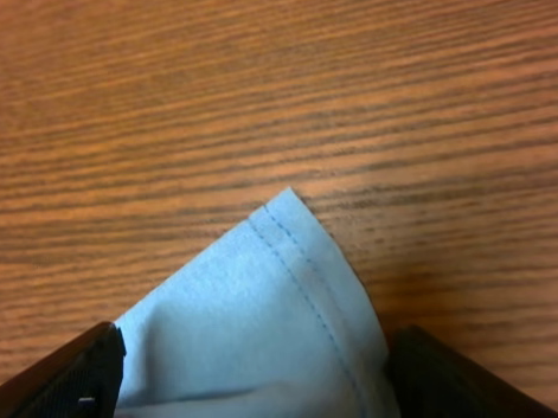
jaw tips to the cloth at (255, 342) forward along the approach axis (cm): 0.9
